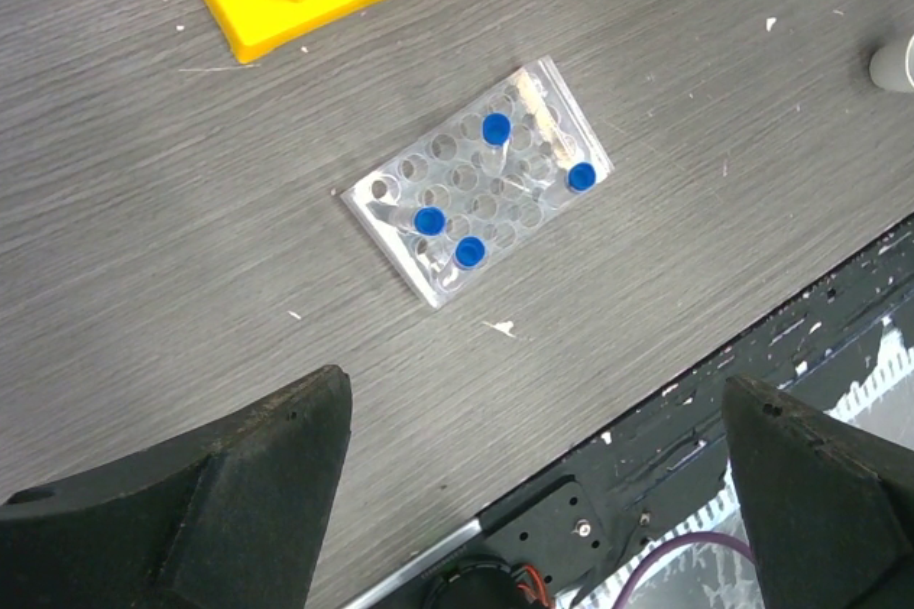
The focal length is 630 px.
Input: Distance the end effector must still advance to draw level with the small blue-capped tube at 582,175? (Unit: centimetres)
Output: 15.8 centimetres
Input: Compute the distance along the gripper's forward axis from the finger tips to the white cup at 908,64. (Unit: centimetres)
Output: 33.4 centimetres
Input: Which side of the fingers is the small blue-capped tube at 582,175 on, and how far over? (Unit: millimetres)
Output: right by 21 millimetres
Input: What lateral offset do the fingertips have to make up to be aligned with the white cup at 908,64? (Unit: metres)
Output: right by 0.264 metres
